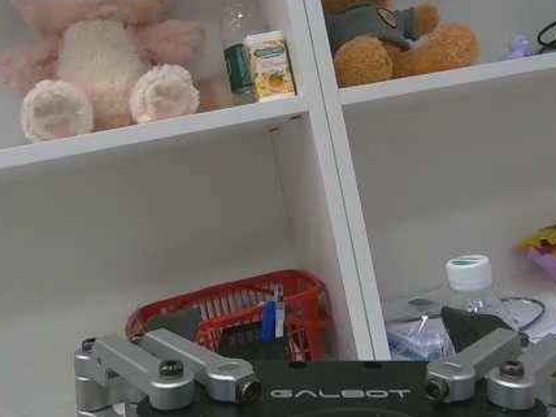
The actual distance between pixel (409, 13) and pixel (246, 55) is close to 283 mm.
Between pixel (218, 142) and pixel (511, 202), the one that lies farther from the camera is pixel (511, 202).
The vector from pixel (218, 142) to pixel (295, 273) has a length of 225 mm.
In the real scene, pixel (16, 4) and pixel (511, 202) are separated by 805 mm, point to point.
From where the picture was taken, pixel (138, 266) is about 758 mm away.
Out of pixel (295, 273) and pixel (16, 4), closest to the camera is pixel (16, 4).
